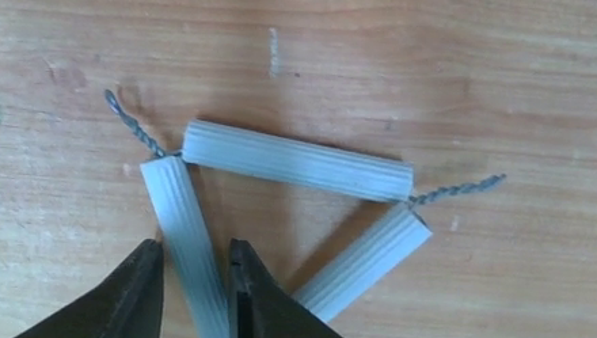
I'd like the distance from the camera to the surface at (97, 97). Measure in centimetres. 13.9 cm.
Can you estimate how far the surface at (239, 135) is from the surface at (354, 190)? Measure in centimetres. 3.2 cm.
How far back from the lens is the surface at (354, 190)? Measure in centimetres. 14.7 cm.
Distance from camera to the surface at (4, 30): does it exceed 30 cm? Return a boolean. False
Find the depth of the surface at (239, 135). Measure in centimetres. 14.1 cm.
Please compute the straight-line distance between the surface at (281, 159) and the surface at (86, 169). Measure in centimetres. 4.9 cm.
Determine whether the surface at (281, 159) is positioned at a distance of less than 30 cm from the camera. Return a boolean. True
